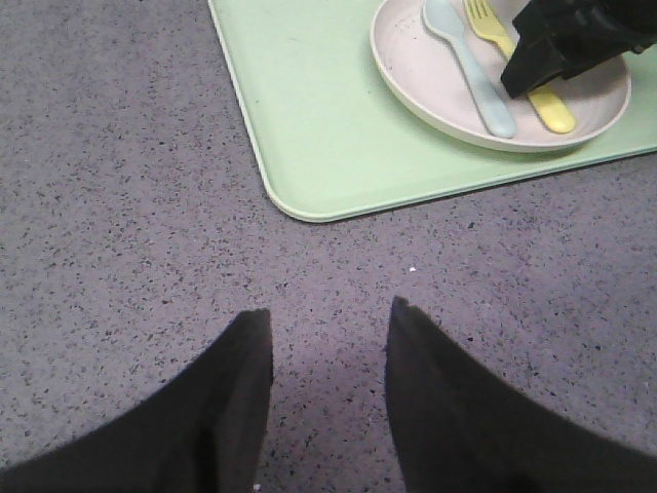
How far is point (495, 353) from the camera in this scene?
0.28 meters

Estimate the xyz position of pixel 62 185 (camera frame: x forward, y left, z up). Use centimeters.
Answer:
(31.8, 16.7, 2.4)

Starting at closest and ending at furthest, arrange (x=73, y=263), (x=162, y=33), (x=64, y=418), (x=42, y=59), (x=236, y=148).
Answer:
(x=64, y=418) → (x=73, y=263) → (x=236, y=148) → (x=42, y=59) → (x=162, y=33)

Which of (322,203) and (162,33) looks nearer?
(322,203)

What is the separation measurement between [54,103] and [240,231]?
170 mm

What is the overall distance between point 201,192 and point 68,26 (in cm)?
20.0

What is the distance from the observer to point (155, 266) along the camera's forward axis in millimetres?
292

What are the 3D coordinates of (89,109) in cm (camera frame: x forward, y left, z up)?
(35.5, 16.8, 8.0)

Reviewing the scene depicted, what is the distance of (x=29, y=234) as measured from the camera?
29.7cm

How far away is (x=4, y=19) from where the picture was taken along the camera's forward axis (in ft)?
1.31

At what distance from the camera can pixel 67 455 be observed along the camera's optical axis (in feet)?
0.20

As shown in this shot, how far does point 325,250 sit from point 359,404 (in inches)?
3.64

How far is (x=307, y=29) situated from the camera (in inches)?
16.66

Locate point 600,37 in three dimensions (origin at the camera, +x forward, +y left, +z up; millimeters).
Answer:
(316, -169, 116)

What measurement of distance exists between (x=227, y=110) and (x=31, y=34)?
0.17 m

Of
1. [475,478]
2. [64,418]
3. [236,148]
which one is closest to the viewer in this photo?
[475,478]

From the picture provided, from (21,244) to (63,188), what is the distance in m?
0.04

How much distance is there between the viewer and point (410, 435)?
0.10 meters

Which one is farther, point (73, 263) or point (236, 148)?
point (236, 148)

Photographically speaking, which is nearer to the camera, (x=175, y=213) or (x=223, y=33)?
(x=175, y=213)

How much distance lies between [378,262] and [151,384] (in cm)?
14.2

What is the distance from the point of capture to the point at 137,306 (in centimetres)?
27.8

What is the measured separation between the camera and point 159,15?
0.42 meters
